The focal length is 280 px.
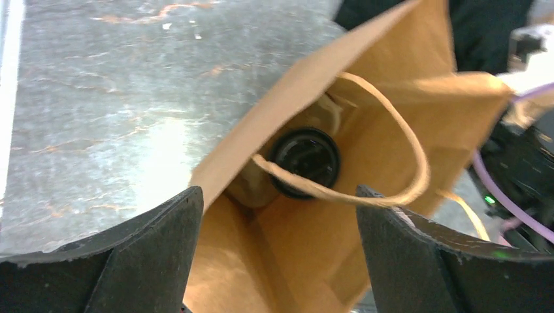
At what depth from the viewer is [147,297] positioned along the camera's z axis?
89 mm

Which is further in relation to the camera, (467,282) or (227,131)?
(227,131)

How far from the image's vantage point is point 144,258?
8.6 cm

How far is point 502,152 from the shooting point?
270mm

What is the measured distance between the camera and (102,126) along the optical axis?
0.426m

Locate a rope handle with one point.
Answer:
[421, 165]

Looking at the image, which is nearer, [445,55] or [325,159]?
[445,55]

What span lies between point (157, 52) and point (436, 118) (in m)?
0.395

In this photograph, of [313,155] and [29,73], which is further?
[29,73]

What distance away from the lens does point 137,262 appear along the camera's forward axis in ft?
0.268

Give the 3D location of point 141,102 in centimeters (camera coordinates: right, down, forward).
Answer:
(-21.6, -8.6, 43.4)

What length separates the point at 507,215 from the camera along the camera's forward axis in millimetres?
282

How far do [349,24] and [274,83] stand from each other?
161 mm

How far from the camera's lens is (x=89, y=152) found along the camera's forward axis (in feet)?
1.399

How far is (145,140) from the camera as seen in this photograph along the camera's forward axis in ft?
1.450

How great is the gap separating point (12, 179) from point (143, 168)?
17.9 centimetres

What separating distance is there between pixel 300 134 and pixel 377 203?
0.687 feet

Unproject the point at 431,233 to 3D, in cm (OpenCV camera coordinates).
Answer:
(4.5, 2.3, 8.5)
